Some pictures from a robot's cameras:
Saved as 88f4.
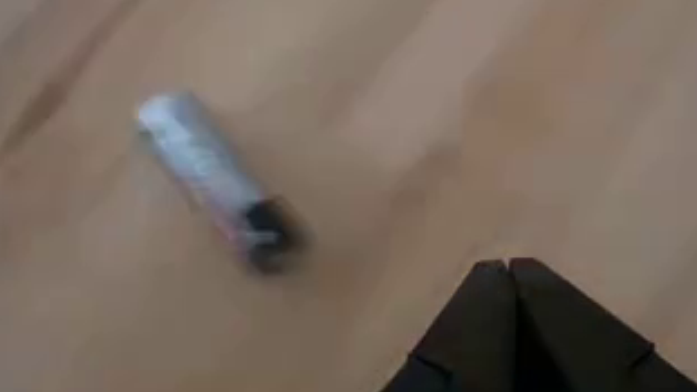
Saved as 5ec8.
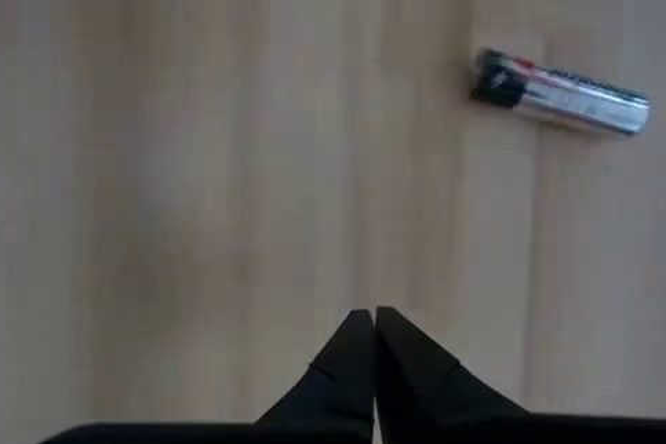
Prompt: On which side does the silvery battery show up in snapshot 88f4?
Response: left

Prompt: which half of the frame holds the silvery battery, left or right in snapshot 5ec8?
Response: right

